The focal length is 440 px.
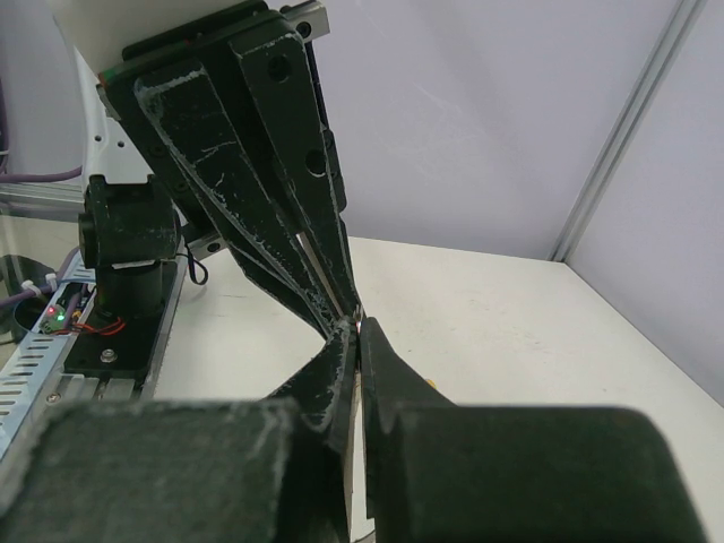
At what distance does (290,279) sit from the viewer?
0.531 ft

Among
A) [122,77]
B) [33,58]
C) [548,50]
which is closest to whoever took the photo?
[122,77]

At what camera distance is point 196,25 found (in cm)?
13.6

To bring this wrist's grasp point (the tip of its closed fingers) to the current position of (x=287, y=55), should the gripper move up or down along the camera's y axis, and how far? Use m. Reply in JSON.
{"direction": "up", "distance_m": 0.085}

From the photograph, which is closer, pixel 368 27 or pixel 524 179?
pixel 368 27

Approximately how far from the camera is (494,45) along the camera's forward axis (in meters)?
0.698

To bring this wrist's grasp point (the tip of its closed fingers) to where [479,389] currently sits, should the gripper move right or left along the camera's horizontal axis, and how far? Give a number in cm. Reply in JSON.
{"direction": "right", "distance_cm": 13.4}

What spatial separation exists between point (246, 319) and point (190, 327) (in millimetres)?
62

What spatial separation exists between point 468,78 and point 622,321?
477 mm

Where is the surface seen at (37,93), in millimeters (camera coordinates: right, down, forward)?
(-462, -257, 618)

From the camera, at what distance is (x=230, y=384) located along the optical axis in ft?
1.399

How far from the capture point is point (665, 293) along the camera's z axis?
70.1 cm

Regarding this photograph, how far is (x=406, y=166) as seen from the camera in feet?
2.561

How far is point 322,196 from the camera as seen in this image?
0.517 feet

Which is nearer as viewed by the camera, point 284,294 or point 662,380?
point 284,294

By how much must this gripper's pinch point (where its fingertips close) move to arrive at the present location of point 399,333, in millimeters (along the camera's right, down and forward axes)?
(47, 57, 412)

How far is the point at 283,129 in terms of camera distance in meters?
0.144

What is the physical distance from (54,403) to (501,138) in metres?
0.746

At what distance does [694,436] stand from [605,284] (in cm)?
35.3

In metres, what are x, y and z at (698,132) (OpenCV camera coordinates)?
(0.520, -0.220, 0.677)

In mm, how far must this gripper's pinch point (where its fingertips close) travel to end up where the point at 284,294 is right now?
58

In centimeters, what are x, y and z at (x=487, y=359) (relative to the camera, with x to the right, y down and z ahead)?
(15.6, 10.7, 55.7)

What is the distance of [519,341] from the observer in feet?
2.003

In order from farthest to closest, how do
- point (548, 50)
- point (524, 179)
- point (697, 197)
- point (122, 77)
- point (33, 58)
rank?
point (524, 179), point (548, 50), point (697, 197), point (33, 58), point (122, 77)

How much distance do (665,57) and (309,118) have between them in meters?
0.855

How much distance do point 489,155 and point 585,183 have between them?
0.744 feet

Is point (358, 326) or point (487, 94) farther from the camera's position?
point (487, 94)
